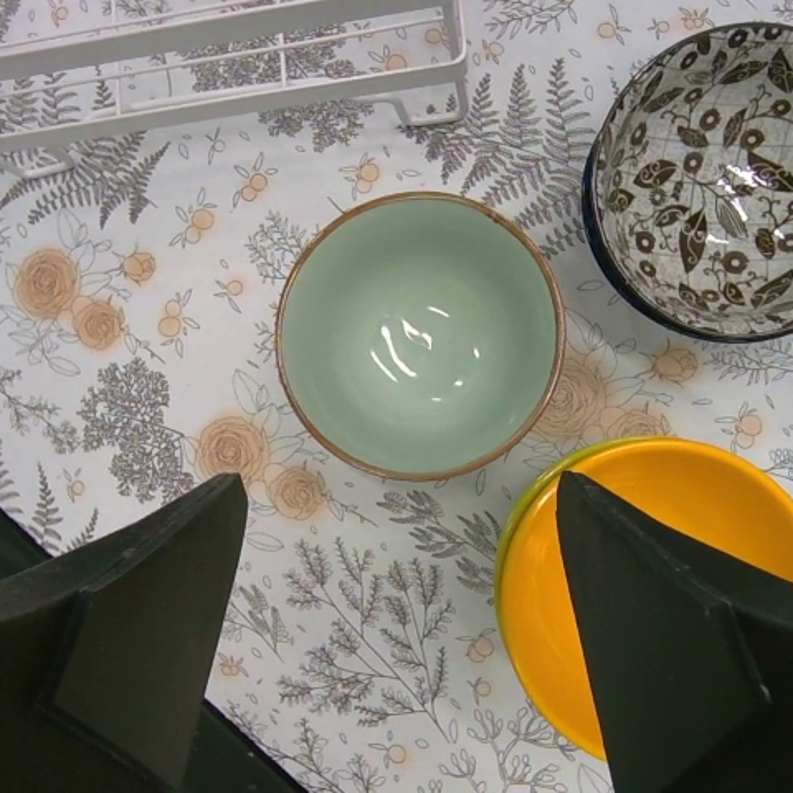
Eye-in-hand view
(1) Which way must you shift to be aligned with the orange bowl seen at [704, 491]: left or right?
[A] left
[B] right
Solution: B
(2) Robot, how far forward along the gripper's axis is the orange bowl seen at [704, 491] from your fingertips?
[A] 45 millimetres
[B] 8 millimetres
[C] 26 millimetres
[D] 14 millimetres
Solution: A
